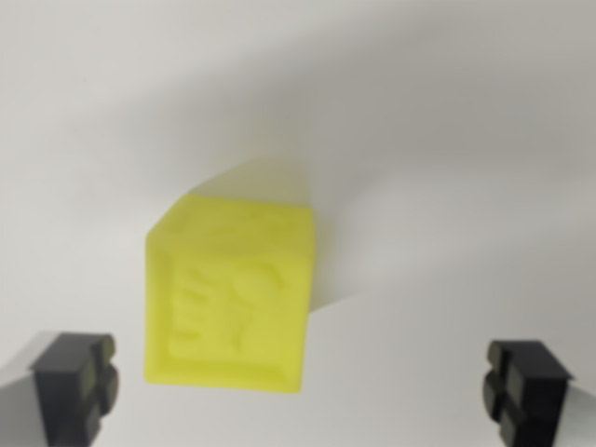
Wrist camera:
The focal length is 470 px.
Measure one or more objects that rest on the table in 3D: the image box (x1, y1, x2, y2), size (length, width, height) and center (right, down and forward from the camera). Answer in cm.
yellow toy block: [145, 195, 315, 392], [5.6, 5.4, 5.0], [-2.4, 2.3, 18.2] cm

